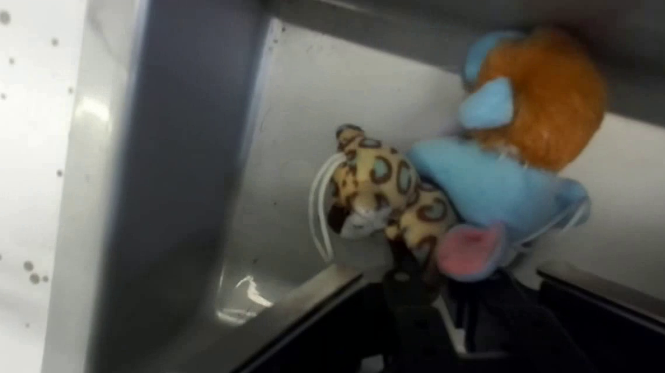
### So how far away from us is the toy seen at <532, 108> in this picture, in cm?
13.0cm

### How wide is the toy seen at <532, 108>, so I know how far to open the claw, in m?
0.047m

